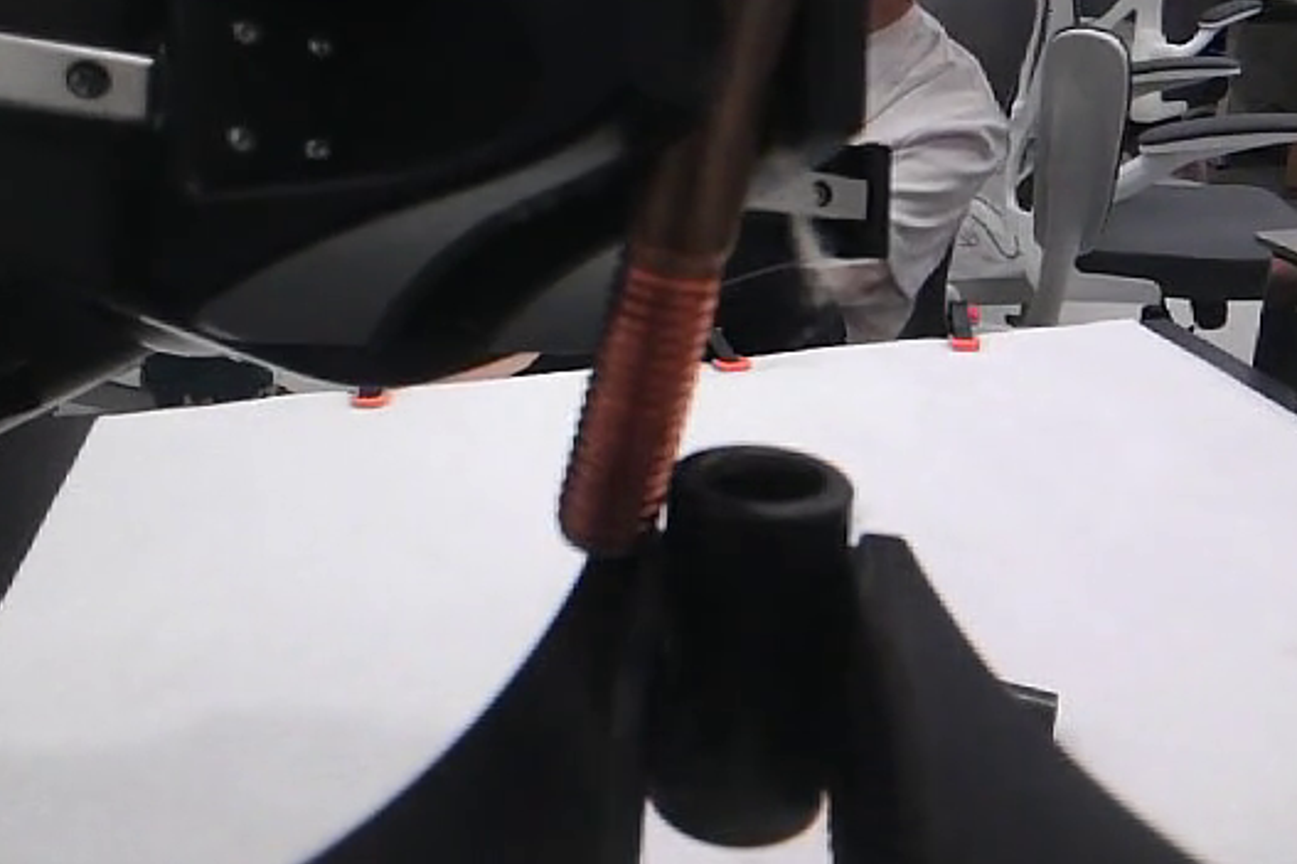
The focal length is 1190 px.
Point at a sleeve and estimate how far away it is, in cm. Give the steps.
Pixel: (746, 628)
Endpoints: (734, 848), (770, 446)
Size in the image = √((770 − 734)² + (848 − 446)²) = 404 px
Actual size ≈ 3.5 cm
Depth = focal length × actual size / size in the image = 1190 × 3.5 / 404 = 10.3 cm
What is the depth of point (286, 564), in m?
0.48
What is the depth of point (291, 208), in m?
0.11
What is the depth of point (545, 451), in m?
0.58
